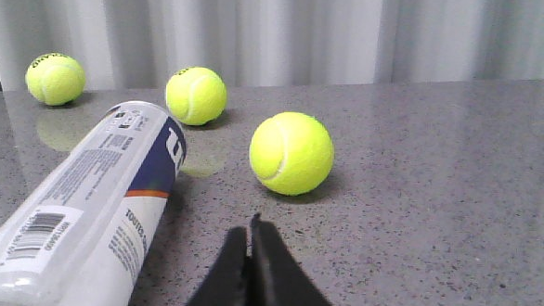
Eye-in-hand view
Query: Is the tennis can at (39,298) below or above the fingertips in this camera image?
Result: below
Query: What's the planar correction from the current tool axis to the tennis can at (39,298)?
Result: left: 3.3 in, then down: 2.2 in
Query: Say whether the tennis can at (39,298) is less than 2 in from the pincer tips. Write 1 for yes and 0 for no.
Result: 0
